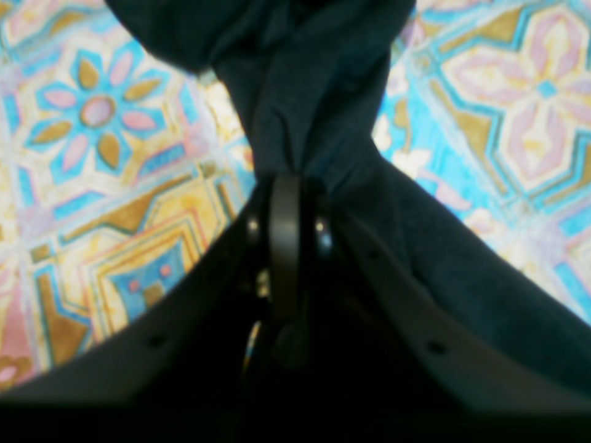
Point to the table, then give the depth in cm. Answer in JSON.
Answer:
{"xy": [547, 123], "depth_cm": 13.7}

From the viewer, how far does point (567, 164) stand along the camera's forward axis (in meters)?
0.131

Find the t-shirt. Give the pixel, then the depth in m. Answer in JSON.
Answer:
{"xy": [306, 92], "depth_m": 0.123}

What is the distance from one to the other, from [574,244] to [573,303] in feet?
0.071

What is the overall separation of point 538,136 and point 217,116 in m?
0.134

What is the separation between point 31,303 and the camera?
13.0cm

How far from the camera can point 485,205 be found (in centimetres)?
12.9

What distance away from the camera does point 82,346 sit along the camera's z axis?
124 millimetres

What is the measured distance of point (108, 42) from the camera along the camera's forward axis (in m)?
0.166

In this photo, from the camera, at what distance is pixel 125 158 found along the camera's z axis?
0.146 meters

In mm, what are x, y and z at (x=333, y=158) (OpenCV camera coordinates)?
(14, -23, 123)

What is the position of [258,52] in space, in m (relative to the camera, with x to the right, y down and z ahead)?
(-0.016, -0.074, 0.148)

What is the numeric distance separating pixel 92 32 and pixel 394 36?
148 mm

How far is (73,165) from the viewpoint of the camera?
147mm

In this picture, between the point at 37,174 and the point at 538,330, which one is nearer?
the point at 538,330

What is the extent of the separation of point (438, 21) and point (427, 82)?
0.112 ft

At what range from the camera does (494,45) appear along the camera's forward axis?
0.149m

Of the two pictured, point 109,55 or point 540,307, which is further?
point 109,55
